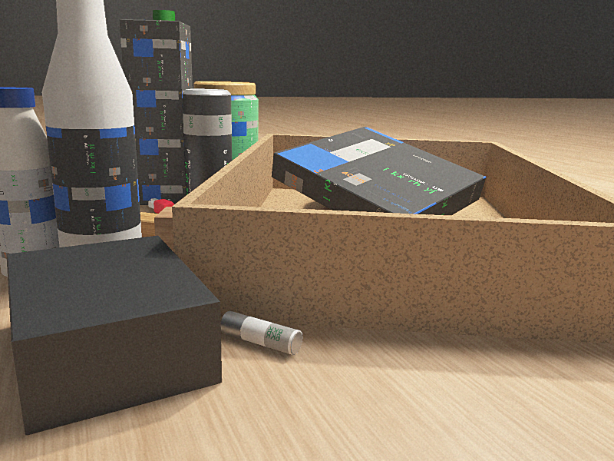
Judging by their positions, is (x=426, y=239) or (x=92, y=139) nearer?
(x=426, y=239)

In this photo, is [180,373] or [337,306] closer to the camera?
[180,373]

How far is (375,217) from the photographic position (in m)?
0.317

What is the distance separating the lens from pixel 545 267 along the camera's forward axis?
1.044ft

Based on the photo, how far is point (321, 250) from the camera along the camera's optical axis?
32.6 centimetres

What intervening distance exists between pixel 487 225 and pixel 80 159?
27.2 cm

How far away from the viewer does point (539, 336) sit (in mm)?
331

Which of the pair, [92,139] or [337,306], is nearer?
[337,306]

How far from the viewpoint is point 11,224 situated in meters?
0.391

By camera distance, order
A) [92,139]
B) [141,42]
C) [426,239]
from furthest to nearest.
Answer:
[141,42]
[92,139]
[426,239]

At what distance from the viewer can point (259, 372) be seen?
287 mm

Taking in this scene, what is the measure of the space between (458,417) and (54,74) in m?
0.327

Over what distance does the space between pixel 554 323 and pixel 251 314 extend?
19.0 centimetres

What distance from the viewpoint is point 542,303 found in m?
0.325

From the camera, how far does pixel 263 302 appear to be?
0.339 m

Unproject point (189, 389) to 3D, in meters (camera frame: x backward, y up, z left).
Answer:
(-0.267, -0.080, 0.059)

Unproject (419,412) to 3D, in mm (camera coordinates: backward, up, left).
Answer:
(-257, -88, -54)

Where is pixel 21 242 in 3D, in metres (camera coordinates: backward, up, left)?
(-0.396, -0.009, 0.213)

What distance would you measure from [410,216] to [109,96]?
0.218m

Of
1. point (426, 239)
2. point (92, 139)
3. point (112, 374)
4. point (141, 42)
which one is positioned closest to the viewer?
point (112, 374)

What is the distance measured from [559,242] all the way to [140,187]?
0.464 m

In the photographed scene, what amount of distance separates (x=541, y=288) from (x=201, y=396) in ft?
0.686

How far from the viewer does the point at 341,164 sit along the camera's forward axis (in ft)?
1.572
